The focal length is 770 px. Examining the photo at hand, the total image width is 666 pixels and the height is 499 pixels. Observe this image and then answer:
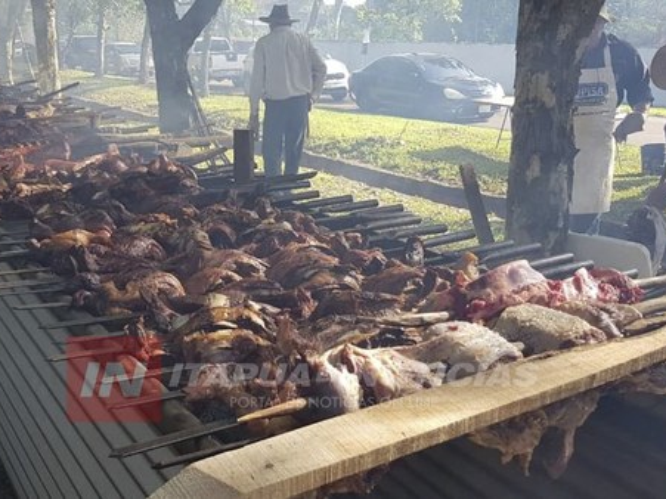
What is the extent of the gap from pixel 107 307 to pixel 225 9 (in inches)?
2285

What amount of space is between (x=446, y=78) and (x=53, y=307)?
22.4 metres

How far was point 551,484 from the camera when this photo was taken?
3.12 m

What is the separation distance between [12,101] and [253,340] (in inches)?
445

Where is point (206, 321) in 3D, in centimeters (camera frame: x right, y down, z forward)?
(-53, 30, 320)

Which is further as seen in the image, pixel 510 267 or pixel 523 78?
pixel 523 78

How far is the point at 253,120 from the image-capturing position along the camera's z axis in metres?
11.9

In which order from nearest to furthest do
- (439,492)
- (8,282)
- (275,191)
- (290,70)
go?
(439,492), (8,282), (275,191), (290,70)

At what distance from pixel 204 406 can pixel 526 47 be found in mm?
3848

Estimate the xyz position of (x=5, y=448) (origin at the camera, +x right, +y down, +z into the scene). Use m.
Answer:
(-1.96, 1.19, 4.53)

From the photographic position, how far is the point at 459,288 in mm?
3582

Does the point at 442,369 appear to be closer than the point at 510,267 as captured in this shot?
Yes

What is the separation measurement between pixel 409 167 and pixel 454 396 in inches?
463

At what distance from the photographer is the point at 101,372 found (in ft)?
9.72

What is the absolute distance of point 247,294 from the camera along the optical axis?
3.73 m

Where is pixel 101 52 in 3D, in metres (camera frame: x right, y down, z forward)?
(-11.12, -9.46, 36.59)

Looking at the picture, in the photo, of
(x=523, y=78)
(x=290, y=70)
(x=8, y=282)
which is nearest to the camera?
(x=8, y=282)

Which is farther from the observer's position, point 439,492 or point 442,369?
point 439,492

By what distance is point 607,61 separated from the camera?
6878 millimetres

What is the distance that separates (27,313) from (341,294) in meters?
1.58

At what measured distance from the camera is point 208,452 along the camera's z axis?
2183 millimetres

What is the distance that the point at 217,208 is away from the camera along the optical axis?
5.31 metres

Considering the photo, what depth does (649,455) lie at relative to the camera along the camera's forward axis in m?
2.92
